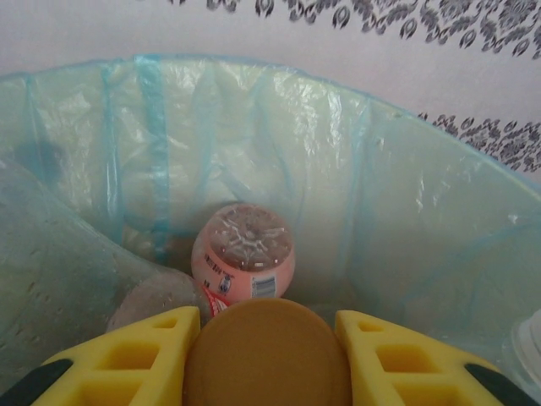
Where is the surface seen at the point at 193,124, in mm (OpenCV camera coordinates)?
(-39, -44, 182)

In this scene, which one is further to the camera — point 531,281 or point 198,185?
point 198,185

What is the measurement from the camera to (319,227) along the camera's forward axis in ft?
0.705

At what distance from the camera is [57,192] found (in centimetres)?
16.6

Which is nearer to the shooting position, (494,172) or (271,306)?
(271,306)

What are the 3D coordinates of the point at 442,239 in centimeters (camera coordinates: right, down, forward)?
(9.0, 1.7, 16.7)

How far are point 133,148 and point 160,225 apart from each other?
2.09 inches

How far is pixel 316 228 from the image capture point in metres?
0.216

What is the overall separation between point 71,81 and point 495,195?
19.6 centimetres

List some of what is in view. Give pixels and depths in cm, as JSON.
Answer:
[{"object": "brown bottle", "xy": [266, 356], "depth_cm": 7.3}, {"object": "pink bottle", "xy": [244, 262], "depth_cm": 19.4}]

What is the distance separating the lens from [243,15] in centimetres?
23.3

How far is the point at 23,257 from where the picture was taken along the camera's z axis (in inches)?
6.03

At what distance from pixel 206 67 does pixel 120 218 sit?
0.099 meters

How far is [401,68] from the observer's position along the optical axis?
288mm

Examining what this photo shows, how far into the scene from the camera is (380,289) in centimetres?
21.6

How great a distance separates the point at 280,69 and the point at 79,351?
157mm

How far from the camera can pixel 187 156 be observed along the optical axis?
19.1 cm
